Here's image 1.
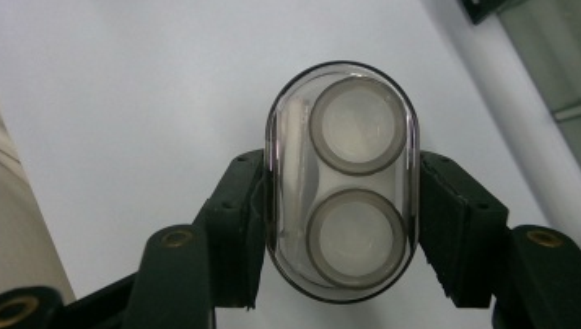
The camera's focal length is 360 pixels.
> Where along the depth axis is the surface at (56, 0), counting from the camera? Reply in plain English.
Depth: 15.4 cm.
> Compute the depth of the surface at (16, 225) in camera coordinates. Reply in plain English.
The surface at (16, 225) sits about 19.3 cm away.
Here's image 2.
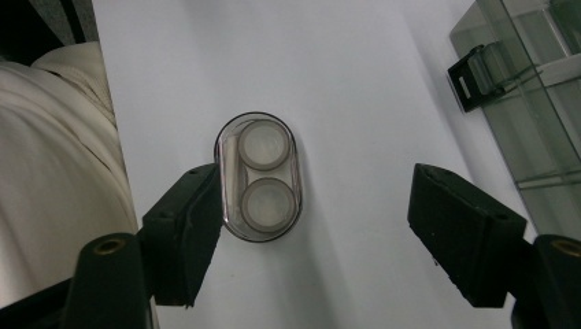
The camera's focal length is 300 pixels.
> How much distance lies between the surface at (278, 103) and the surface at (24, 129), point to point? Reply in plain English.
approx 18.1 cm
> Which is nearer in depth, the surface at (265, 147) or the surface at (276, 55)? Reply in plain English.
The surface at (265, 147) is nearer.
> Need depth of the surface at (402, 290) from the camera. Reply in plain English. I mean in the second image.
15.0 cm.
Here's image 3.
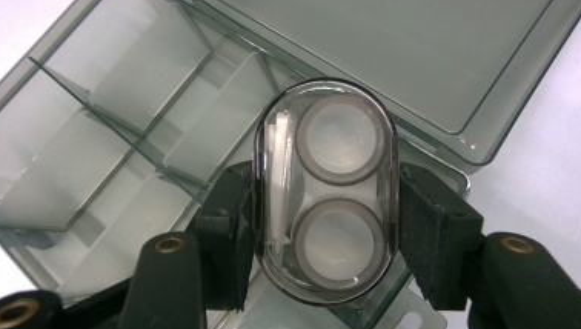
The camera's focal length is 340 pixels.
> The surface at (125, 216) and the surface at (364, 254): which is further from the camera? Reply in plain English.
The surface at (125, 216) sits farther back.
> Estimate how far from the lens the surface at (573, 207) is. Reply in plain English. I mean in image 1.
It's 12.9 cm away.
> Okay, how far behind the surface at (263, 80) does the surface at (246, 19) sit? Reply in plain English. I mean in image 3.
Something like 2.8 cm.
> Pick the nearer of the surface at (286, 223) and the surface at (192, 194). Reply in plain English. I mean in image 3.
It looks like the surface at (286, 223) is nearer.
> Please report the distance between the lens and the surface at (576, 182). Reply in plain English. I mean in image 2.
It's 12.4 cm away.
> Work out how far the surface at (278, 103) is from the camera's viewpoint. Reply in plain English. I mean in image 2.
17.0 cm, roughly.
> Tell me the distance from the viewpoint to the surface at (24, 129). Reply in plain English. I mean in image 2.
It's roughly 20.5 cm from the lens.
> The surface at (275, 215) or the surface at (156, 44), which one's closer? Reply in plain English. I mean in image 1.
The surface at (275, 215), it seems.
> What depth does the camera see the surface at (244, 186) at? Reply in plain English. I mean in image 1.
It's about 7.7 cm away.
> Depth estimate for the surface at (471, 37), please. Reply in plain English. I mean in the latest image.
The surface at (471, 37) sits about 16.5 cm away.
